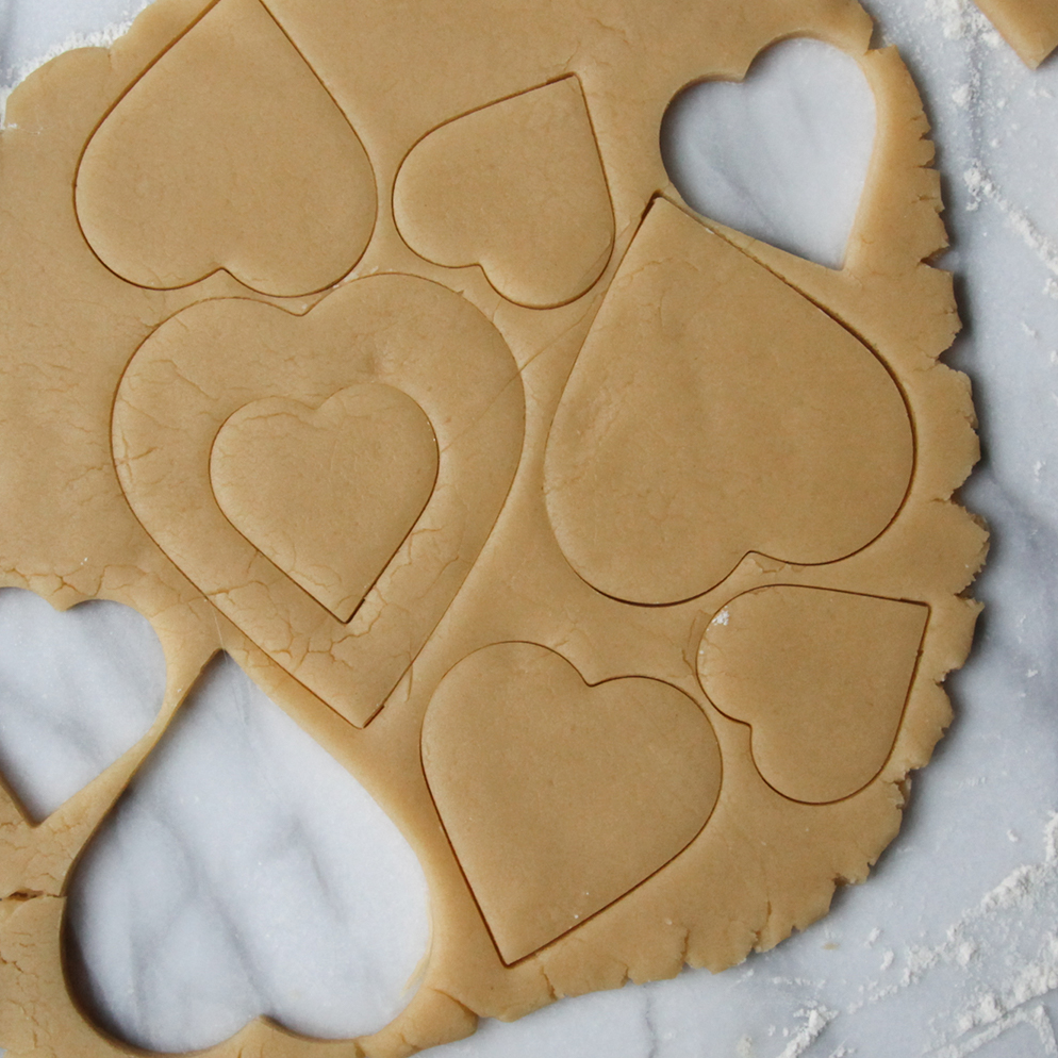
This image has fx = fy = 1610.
Going straight from point <874, 283> to the dough scrap @ <486, 367> covers 8.6cm.
The distance between the lens and the dough scrap @ <486, 367> is 34.8cm.
From the viewpoint of this photo, point <874, 283> is 34.9cm away.
The camera's distance to point <972, 199> comes out to 35.8cm.
From the lens, the heart-shaped dough cutout @ <311, 375> is about 34.8cm away.
